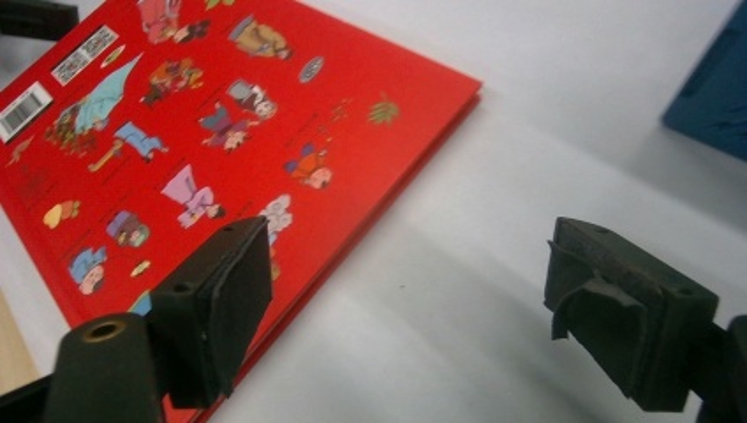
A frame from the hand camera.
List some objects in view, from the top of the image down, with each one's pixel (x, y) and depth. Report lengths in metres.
1. blue box: [710, 108]; 0.115 m
2. red hardcover book: [154, 126]; 0.186 m

